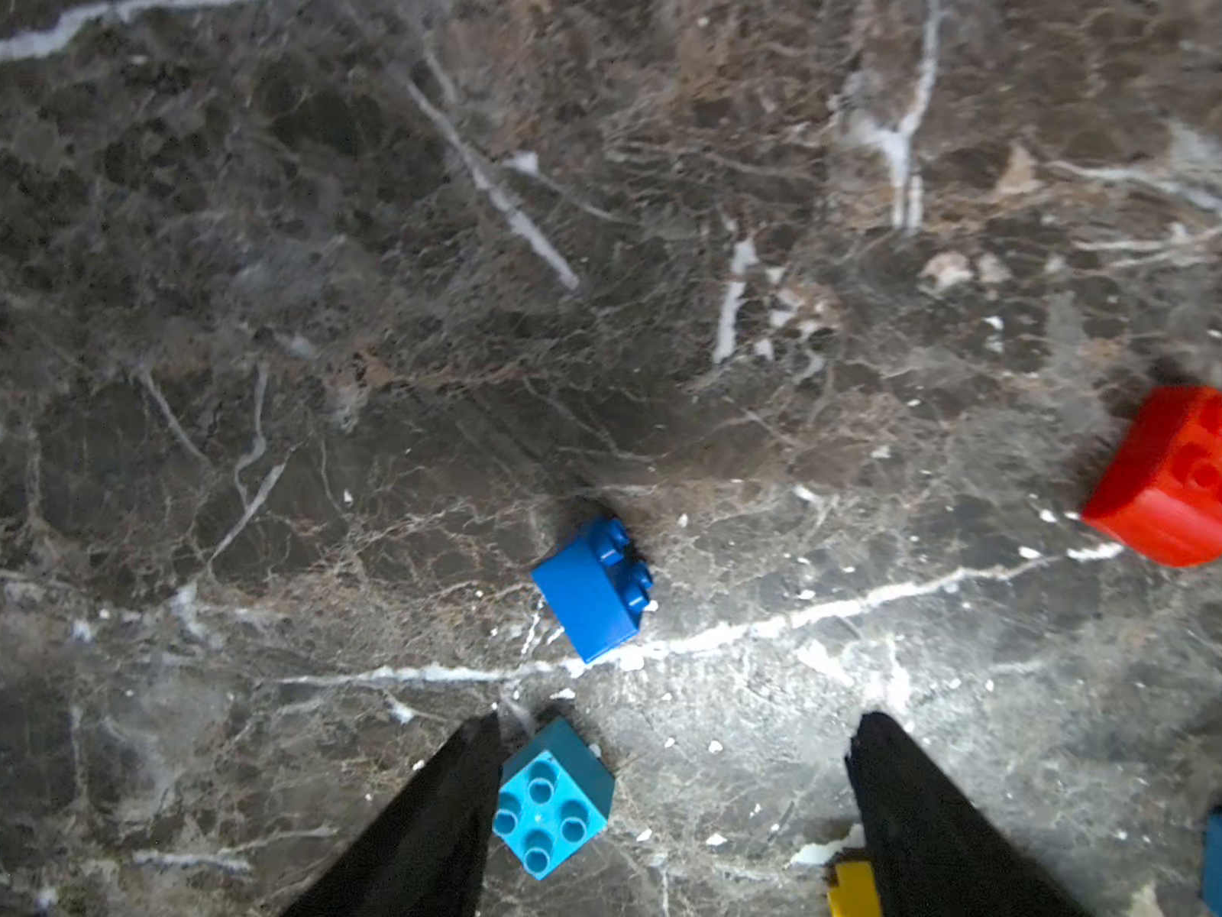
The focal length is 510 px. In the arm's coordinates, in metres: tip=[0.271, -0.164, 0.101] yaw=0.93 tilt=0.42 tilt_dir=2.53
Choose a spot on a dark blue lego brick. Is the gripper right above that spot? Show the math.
Dark blue lego brick: pixel (592, 581)
Where the gripper would land: (672, 585)
Offset right in the image ≈ -0.023 m
Offset up in the image ≈ 0.010 m
Image right, in the arm's axes = (cos(yaw), sin(yaw)) = (cos(0.93), sin(0.93)) = (0.598, 0.802)
Image up, in the arm's axes = (-sin(yaw), cos(yaw)) = (-0.802, 0.598)
Move = offset right × image right + offset up × image up = -0.023 × (0.598, 0.802) + 0.010 × (-0.802, 0.598) = (-0.022, -0.012) m
Target = tip + move = (0.271, -0.164) + (-0.022, -0.012) = (0.249, -0.176) m
Distance to move = √((-0.022)² + (-0.012)²) = 0.025 m
Lined up (within 0.02 m)? 0.025 ≥ 0.02, so no
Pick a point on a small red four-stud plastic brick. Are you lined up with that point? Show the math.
Small red four-stud plastic brick: pixel (1182, 494)
Where the gripper would land: (672, 585)
Offset right in the image ≈ 0.153 m
Offset up in the image ≈ 0.033 m
Image right, in the arm's axes = (cos(yaw), sin(yaw)) = (cos(0.93), sin(0.93)) = (0.598, 0.802)
Image up, in the arm's axes = (-sin(yaw), cos(yaw)) = (-0.802, 0.598)
Move = offset right × image right + offset up × image up = 0.153 × (0.598, 0.802) + 0.033 × (-0.802, 0.598) = (0.065, 0.142) m
Target = tip + move = (0.271, -0.164) + (0.065, 0.142) = (0.336, -0.022) m
Distance to move = √(0.065² + 0.142²) = 0.156 m
Lined up (within 0.02 m)? 0.156 ≥ 0.02, so no
